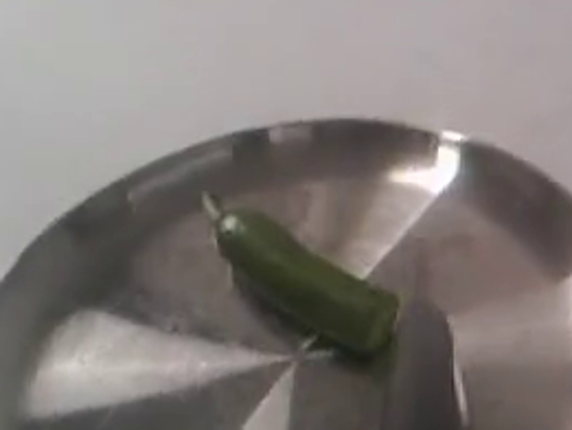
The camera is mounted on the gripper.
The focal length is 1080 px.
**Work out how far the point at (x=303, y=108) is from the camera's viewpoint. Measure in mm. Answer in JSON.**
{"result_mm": 550}

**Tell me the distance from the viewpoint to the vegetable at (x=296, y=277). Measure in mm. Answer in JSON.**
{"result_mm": 434}

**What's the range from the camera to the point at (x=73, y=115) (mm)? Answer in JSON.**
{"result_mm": 578}

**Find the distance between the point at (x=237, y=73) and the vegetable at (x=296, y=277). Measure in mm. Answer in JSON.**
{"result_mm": 182}

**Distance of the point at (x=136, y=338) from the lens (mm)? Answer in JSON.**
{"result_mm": 440}

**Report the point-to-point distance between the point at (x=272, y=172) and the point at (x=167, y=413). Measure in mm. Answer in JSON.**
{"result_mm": 135}

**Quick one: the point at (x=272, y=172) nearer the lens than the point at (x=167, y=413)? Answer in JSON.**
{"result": false}

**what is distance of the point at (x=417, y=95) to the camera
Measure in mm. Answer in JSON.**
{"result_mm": 542}

